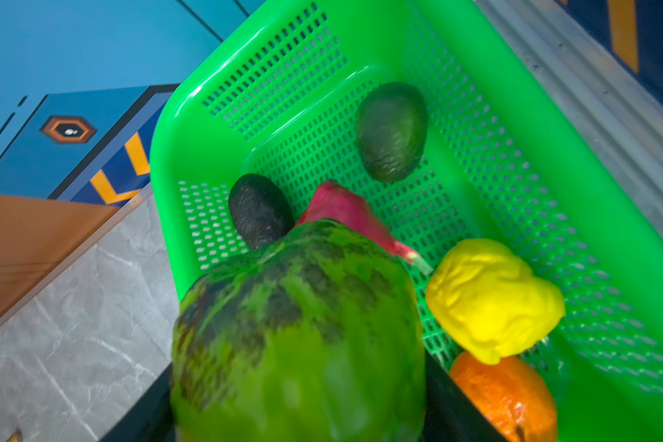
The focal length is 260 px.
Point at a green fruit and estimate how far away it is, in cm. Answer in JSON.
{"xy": [268, 336], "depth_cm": 5.4}
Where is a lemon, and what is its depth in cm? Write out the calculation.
Pixel: (498, 308)
Edges: (458, 343), (524, 261)
Apparent size = sqrt((524 - 458)^2 + (343 - 261)^2) = 105 px
Actual size: about 6.0 cm
Depth = focal length * actual size / apparent size = 260 * 6.0 / 105 = 14.9 cm
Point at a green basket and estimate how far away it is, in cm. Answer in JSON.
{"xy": [508, 180], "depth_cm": 16.0}
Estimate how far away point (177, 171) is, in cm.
24.8
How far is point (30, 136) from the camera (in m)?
0.28
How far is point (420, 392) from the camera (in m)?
0.06
